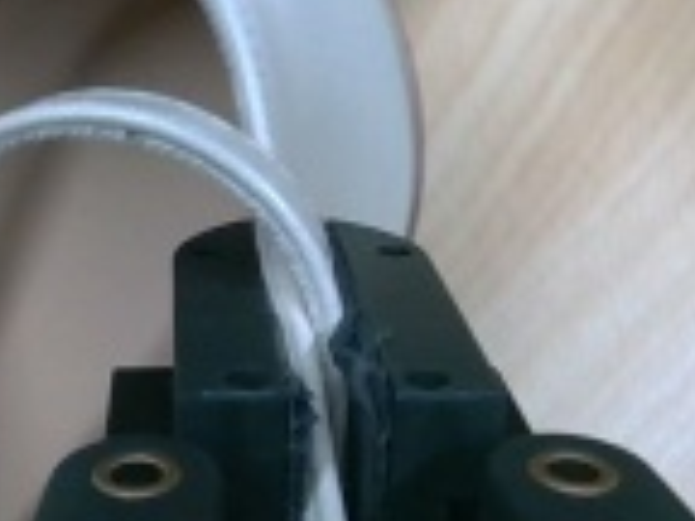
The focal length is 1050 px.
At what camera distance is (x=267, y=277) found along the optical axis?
102 millimetres

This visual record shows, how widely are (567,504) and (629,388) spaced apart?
105 mm

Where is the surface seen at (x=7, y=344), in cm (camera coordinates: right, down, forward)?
(-5.5, 1.4, 16.4)

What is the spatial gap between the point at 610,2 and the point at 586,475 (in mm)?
132

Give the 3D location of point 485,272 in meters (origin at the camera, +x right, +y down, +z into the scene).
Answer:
(0.022, 0.002, 0.179)

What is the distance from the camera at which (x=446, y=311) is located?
98mm

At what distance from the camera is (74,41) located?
0.17m

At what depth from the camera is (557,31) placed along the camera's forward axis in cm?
19.2

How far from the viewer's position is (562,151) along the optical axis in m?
0.19

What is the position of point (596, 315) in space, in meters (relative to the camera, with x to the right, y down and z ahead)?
(0.040, 0.010, 0.179)

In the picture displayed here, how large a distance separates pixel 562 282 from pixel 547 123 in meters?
0.03

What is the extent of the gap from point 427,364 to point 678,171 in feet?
0.37

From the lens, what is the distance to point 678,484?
0.17m

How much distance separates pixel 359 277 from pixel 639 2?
0.11m

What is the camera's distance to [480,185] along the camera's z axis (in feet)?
0.60

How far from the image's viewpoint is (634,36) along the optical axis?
193 mm

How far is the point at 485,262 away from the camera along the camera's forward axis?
17.9 centimetres
